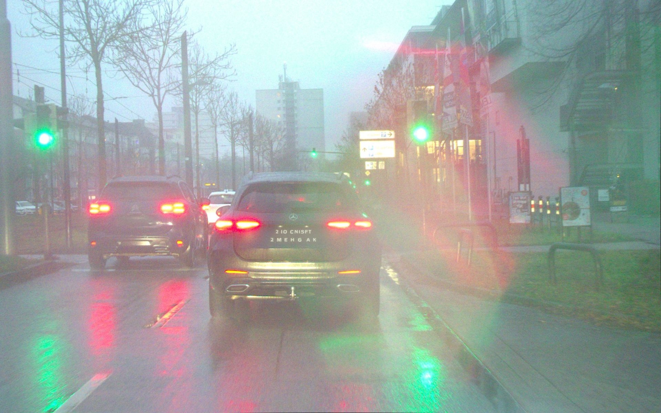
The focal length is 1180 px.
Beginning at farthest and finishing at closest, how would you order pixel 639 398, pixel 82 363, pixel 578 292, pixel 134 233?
pixel 134 233, pixel 578 292, pixel 82 363, pixel 639 398

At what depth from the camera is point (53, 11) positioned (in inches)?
1295

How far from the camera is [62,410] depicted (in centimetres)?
769

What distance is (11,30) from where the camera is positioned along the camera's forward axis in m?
21.5

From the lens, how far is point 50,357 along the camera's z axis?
10.4 metres

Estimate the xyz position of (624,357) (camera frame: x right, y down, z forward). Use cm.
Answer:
(247, 128, 983)

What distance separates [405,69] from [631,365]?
189 ft

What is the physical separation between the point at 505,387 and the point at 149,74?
127ft

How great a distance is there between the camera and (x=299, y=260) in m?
11.9

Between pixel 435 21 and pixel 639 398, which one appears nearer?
pixel 639 398

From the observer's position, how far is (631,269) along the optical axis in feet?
55.0

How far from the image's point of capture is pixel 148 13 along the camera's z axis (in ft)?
109

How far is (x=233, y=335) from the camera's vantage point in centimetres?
1173

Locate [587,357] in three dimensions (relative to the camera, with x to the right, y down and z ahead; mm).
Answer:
(2196, 1300, 9975)

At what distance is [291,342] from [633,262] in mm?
7895

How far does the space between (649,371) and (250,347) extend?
4184 millimetres

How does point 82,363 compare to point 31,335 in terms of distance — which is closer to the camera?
point 82,363

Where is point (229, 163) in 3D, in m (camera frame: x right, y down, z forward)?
(-1.00, -0.38, 11.88)

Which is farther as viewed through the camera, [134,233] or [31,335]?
[134,233]

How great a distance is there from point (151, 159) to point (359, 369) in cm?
896

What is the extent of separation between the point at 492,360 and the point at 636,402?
2046 millimetres

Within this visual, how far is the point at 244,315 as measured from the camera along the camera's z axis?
11.8 m

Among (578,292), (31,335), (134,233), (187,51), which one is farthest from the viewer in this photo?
(187,51)
